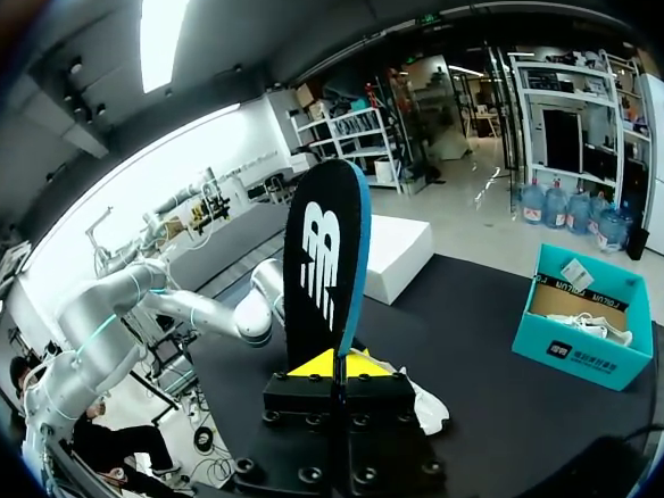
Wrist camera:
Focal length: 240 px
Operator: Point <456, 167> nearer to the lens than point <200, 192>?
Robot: no
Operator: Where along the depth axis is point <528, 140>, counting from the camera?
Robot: roughly 1.79 metres
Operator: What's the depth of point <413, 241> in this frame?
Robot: roughly 0.75 metres
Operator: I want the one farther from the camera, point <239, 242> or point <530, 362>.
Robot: point <239, 242>
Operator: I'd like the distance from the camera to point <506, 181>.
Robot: roughly 2.85 metres
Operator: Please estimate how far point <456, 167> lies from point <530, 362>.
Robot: roughly 4.36 metres
